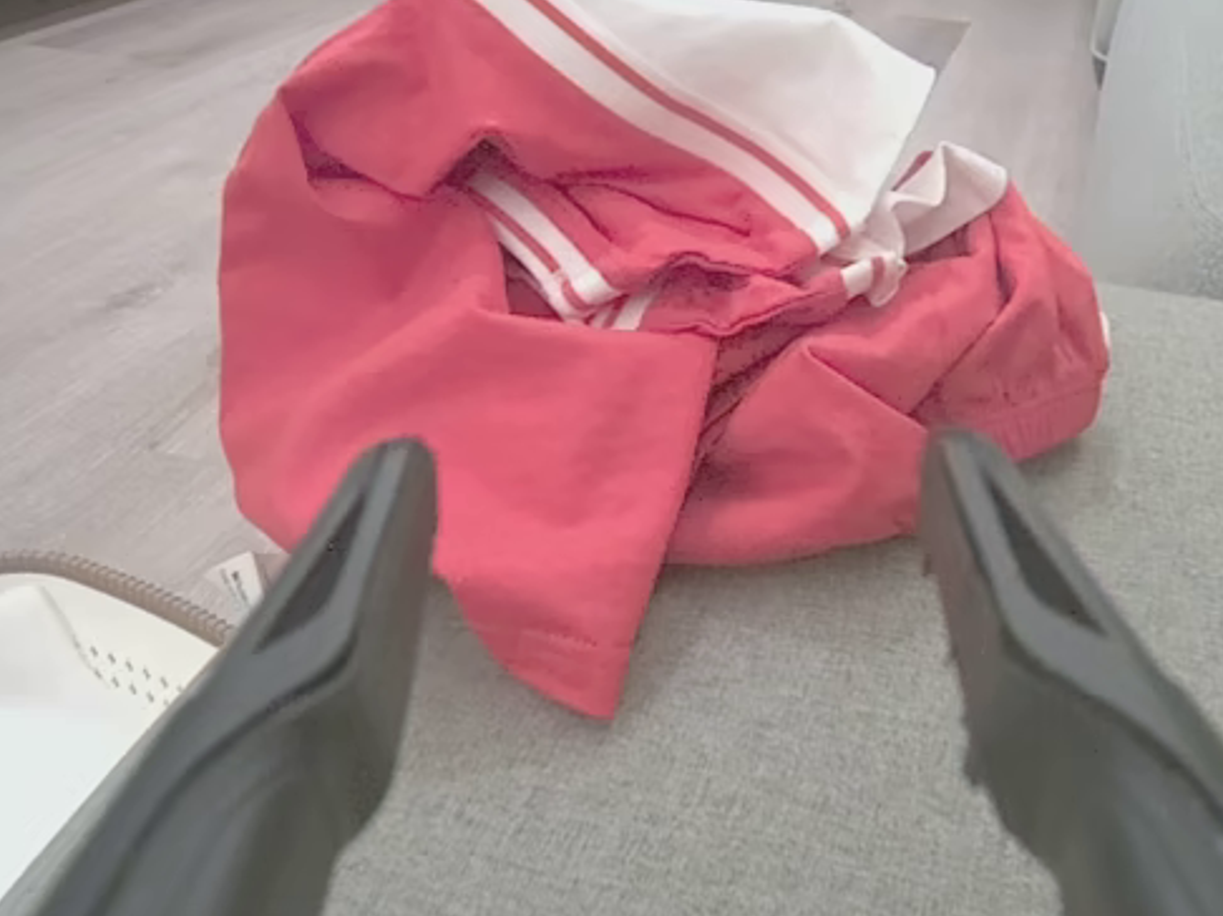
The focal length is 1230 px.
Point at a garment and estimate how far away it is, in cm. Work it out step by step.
Position in the image: (597, 270)
Opposite edges: (242, 508), (928, 91)
Size in the image = √((928 - 242)² + (508 - 91)²) = 803 px
Real size ≈ 21.6 cm
Depth = focal length × real size / size in the image = 1230 × 21.6 / 803 = 33.1 cm
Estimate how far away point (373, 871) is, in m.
0.255
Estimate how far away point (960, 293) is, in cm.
32.9
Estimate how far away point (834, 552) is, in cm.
33.4
